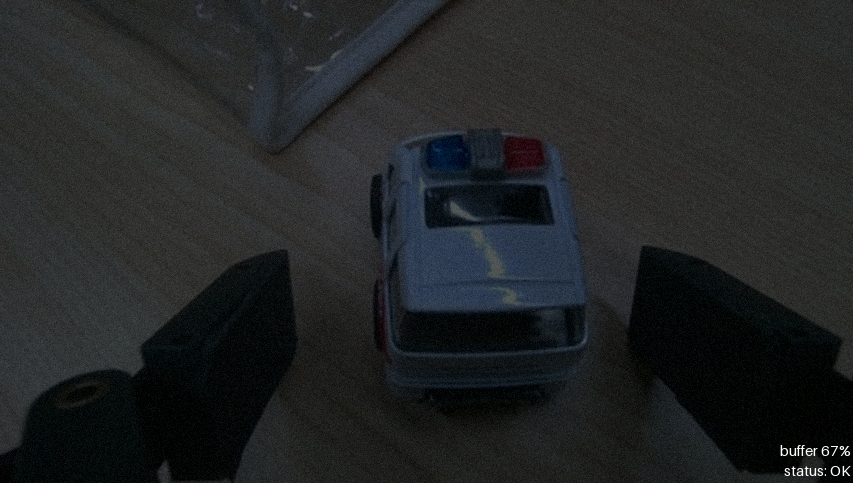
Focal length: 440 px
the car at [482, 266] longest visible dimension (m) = 0.054
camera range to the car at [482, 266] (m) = 0.077
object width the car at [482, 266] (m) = 0.036
